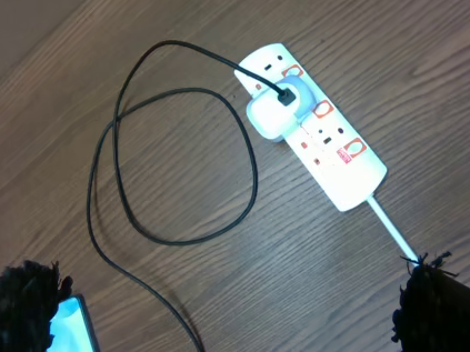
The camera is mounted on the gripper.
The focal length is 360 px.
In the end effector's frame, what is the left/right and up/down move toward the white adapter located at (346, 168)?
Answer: It's 115 millimeters right and 100 millimeters down.
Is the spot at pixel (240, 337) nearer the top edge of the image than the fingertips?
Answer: No.
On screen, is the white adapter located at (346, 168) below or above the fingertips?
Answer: The white adapter located at (346, 168) appears above the fingertips in the shot.
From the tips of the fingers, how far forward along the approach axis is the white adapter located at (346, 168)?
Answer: About 261 millimeters along the axis.
